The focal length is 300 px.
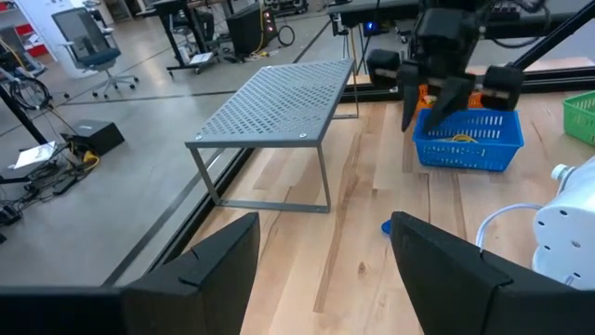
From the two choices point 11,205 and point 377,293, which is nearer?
point 377,293

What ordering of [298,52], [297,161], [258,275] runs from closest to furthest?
[258,275]
[297,161]
[298,52]

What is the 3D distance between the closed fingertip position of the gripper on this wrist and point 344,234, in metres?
0.33

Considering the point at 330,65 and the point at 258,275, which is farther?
the point at 330,65

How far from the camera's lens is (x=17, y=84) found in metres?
2.58

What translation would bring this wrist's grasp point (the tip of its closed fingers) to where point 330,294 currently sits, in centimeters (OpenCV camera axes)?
(2.6, 13.1, 25.2)

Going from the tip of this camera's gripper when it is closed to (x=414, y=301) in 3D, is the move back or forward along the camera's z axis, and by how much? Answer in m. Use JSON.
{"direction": "back", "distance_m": 0.020}

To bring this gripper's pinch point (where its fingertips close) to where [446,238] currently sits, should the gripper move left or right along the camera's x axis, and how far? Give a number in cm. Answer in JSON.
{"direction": "right", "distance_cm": 3.0}

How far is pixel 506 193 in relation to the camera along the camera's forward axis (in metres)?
0.43

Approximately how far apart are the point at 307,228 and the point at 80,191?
2.62m

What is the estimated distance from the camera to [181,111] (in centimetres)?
327.2

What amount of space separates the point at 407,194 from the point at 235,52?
4.22m

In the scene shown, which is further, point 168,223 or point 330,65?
point 168,223

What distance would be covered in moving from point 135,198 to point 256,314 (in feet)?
6.96

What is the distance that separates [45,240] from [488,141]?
8.362 ft

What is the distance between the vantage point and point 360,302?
0.35 m

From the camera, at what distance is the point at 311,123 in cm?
43.1

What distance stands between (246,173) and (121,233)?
5.542ft

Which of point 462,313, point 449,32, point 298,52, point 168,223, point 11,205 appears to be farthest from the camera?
point 298,52

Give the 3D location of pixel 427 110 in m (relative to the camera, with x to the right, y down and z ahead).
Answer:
(0.232, -0.109, 0.548)

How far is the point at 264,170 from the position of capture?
597 mm

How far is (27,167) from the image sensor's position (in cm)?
263.5

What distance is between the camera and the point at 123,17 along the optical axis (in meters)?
5.69

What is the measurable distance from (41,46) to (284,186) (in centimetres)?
645.5

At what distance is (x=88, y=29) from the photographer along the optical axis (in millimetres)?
3631

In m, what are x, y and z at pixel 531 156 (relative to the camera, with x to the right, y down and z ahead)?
(0.373, -0.022, 0.480)

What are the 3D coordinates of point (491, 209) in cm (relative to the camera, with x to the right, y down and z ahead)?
(26.4, 5.5, 41.3)
